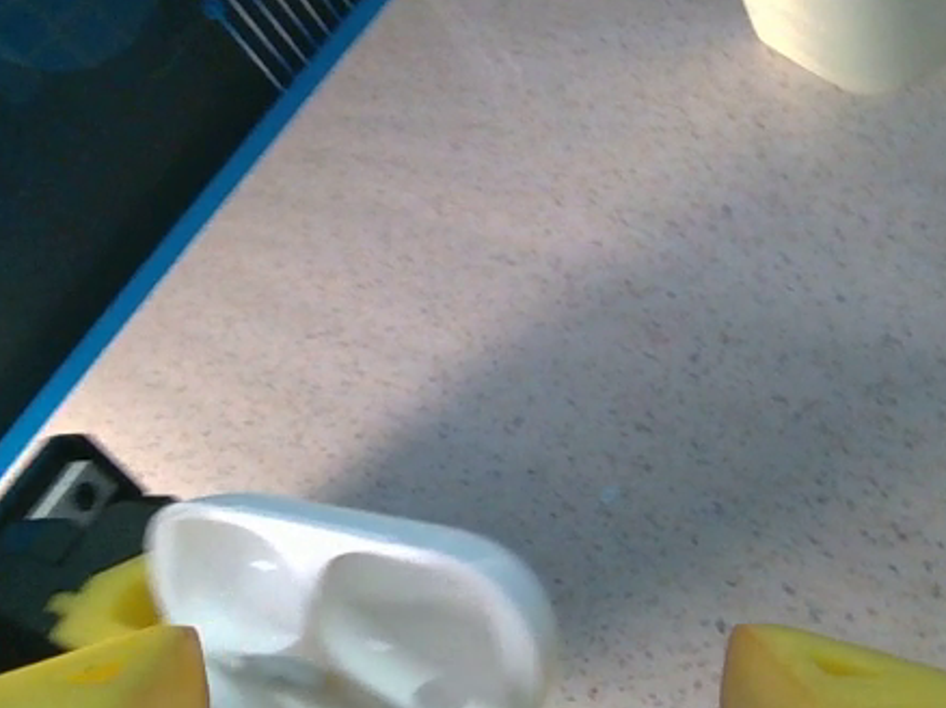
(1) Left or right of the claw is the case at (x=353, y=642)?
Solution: Measured against the claw, the case at (x=353, y=642) lies left.
